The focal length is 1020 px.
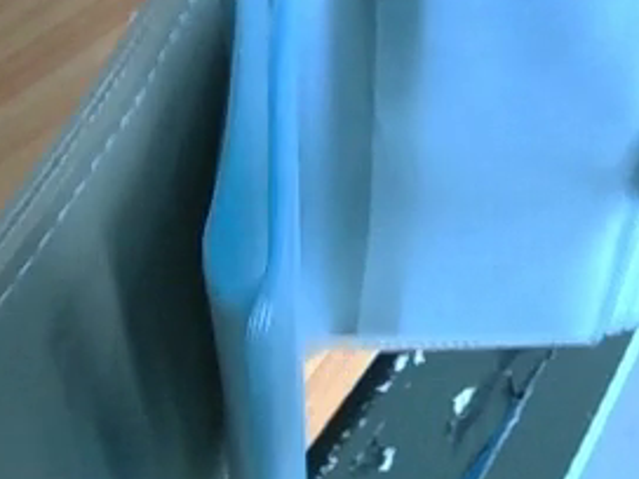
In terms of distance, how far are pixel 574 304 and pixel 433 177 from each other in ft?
0.125

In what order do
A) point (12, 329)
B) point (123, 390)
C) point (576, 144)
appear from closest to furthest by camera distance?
1. point (12, 329)
2. point (123, 390)
3. point (576, 144)

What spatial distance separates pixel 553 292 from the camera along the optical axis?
0.167 m

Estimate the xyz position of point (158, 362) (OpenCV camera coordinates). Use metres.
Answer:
(-0.018, 0.014, 0.124)

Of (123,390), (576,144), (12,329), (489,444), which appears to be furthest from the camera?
(489,444)

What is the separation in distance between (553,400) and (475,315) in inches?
9.15

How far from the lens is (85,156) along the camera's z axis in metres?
0.102

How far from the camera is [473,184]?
0.151 m

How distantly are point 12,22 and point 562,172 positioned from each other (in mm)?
107

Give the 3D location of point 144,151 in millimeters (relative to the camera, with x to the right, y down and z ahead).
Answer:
(-18, -10, 110)

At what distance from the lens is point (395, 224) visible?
154 millimetres

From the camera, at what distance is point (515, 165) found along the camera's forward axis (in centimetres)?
14.9

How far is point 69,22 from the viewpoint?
20.3cm

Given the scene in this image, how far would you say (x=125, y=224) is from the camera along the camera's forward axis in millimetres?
110

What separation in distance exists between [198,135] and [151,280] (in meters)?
0.017

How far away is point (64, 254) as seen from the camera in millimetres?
102

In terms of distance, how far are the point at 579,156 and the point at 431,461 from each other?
0.197m

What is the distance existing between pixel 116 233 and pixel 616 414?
0.380 meters

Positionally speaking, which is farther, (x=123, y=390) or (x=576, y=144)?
(x=576, y=144)

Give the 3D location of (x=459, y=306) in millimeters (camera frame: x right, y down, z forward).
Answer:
(23, 11, 166)

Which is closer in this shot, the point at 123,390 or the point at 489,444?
the point at 123,390

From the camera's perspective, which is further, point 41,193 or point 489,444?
point 489,444

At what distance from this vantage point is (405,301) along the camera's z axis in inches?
6.47
